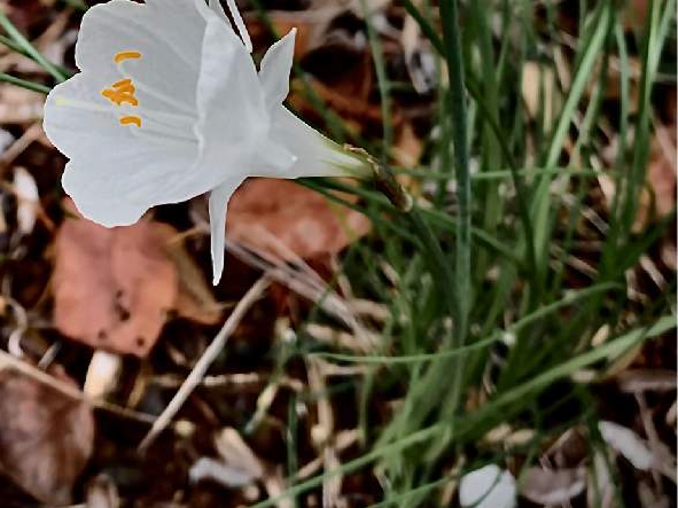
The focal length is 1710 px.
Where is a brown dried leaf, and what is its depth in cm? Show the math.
Position in the image: (114, 283)
Endpoints: (72, 206), (129, 352)
Size in pixels = √((129 - 72)² + (352 - 206)²) = 157 px
Actual size ≈ 2.2 cm
Distance from the camera = focal length · actual size / size in pixels = 1710 · 2.2 / 157 = 24.0 cm
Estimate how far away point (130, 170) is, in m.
0.169
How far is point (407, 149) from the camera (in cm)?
25.7
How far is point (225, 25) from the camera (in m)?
0.153
